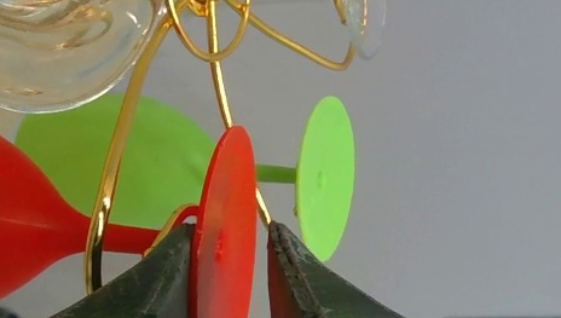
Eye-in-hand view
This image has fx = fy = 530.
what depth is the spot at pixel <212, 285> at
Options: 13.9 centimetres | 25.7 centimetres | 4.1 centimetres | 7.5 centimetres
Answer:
13.9 centimetres
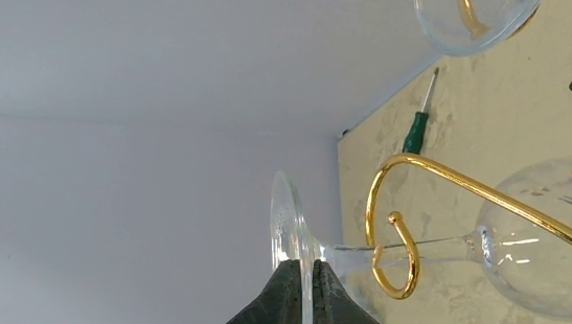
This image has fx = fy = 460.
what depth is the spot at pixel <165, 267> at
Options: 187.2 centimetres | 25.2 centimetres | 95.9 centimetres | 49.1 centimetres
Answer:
95.9 centimetres
